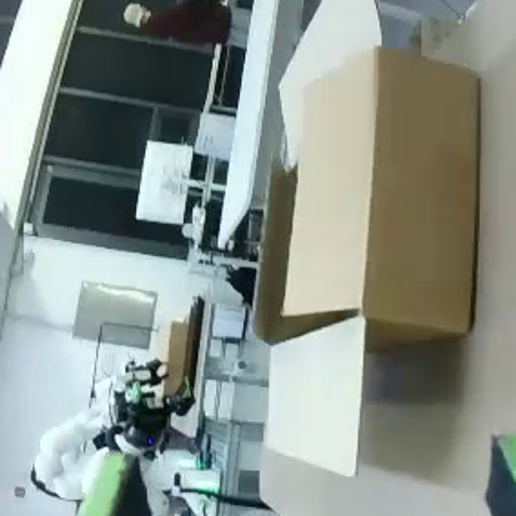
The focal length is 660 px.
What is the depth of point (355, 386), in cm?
52.8
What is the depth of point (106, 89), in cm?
493.6
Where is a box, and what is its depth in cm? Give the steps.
Position in the image: (367, 238)
Opposite edges: (344, 473), (393, 52)
Size in the image = sqrt((393 - 344)^2 + (473 - 52)^2) = 424 px
Actual size ≈ 36.5 cm
Distance = focal length * actual size / size in the image = 660 * 36.5 / 424 = 56.8 cm
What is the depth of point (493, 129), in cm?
55.8
